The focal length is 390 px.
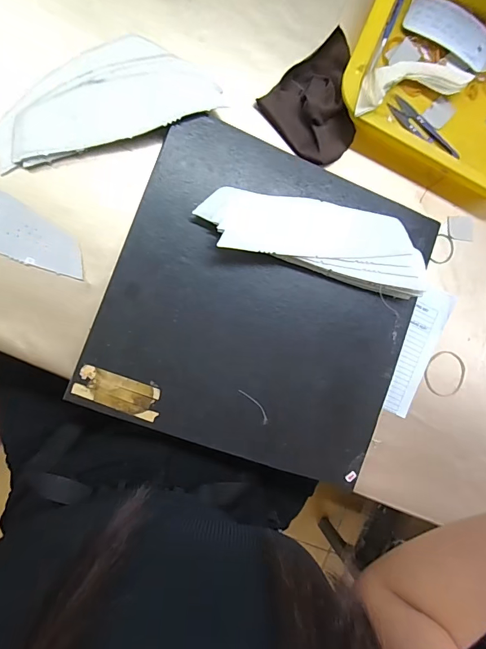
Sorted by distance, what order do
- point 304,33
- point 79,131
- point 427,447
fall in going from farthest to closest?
point 427,447 → point 304,33 → point 79,131

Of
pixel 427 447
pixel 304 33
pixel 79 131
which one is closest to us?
pixel 79 131

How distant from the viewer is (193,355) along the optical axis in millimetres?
389

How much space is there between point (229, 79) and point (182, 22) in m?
0.072

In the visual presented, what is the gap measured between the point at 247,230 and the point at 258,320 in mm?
90

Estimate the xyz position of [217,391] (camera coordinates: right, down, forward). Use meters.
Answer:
(-0.025, 0.067, 0.395)

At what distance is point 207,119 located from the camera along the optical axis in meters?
0.380

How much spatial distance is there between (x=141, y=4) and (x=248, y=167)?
0.195m

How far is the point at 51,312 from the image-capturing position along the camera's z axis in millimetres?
383

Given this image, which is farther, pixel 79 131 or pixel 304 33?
pixel 304 33

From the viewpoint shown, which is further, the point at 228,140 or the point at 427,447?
the point at 427,447

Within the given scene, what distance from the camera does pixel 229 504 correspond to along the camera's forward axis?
16.09 inches

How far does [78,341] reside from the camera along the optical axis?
0.384m

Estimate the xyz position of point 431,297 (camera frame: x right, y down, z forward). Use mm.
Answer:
(216, -31, 450)

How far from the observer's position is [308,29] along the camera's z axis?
41.3 centimetres

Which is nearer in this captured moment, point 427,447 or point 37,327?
point 37,327

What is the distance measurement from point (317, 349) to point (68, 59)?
0.377 m

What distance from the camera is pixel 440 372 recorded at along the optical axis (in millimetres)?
452

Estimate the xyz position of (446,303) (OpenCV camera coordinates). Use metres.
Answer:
(0.234, -0.024, 0.452)

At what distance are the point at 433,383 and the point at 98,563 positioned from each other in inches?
15.22

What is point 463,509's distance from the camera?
0.466 meters

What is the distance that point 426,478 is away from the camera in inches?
18.32

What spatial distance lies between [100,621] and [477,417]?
45.0 centimetres
